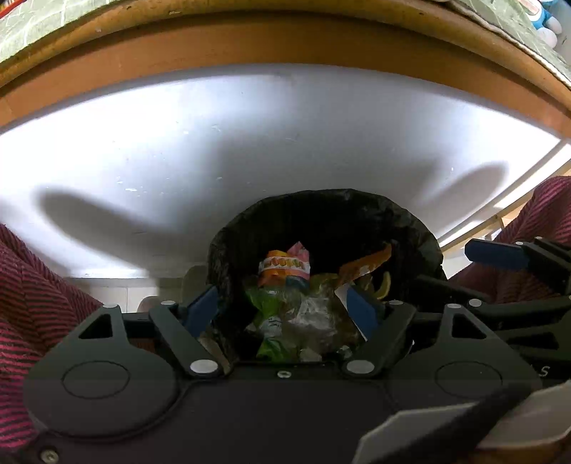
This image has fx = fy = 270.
Q: Give me the range from the camera to pixel (478, 144). Answer in cm.
A: 27 cm
Q: In this picture, how far from the camera is pixel (406, 141)? Answer in cm.
A: 26 cm
Q: Along the viewing direction, how far away is pixel (420, 103)? Answer in cm.
A: 21 cm
